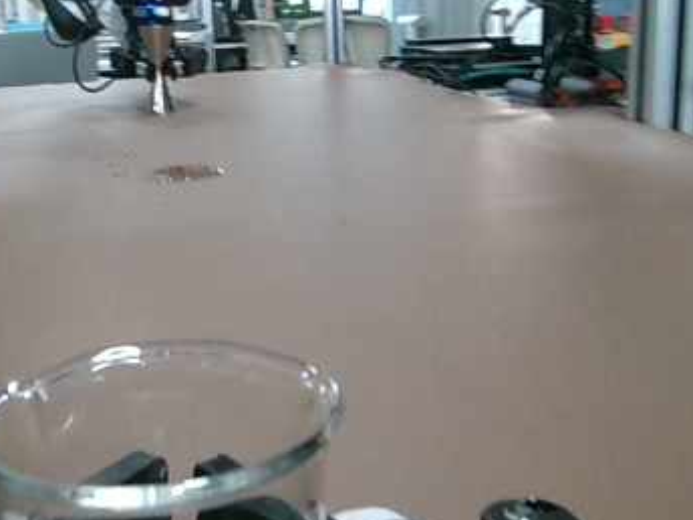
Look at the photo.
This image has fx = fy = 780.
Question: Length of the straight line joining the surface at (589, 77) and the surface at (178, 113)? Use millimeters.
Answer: I get 545 millimeters.

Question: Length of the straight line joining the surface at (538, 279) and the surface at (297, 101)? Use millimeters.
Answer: I get 781 millimeters.

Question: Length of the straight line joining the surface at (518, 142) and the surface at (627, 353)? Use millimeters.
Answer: I get 449 millimeters.

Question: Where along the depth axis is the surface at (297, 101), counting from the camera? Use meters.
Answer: The depth is 1.098 meters.

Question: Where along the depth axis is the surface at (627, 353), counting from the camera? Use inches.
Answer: Roughly 11.6 inches from the viewpoint.

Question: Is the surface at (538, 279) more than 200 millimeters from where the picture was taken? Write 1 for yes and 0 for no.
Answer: 1

